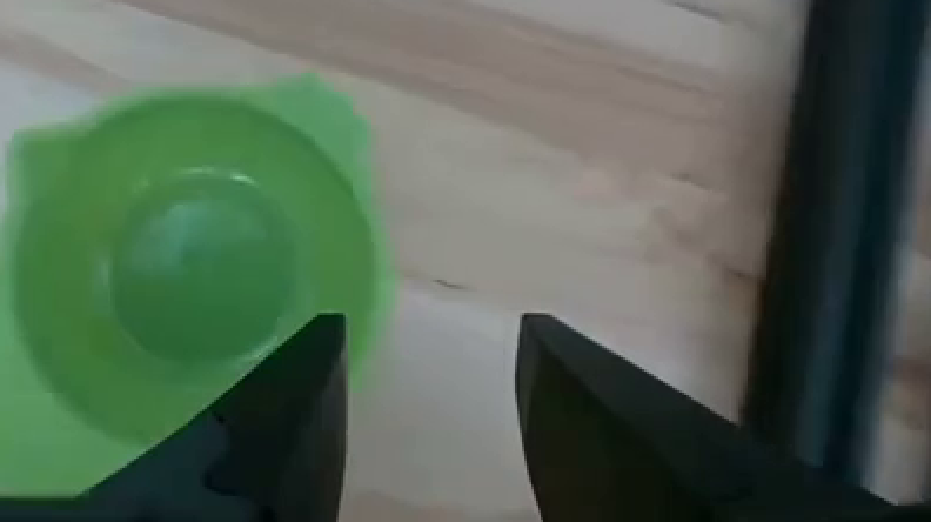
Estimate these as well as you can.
Prompt: Pushing the black frame rail at <835, 144> in a straight line until it touches the green cup at <189, 283>: which way does the black frame rail at <835, 144> travel in the camera's view, left or right?
Response: left

Prompt: If the camera image were flipped horizontally, on which side of the green cup at <189, 283> would the black frame rail at <835, 144> appear, left or right?
Response: left

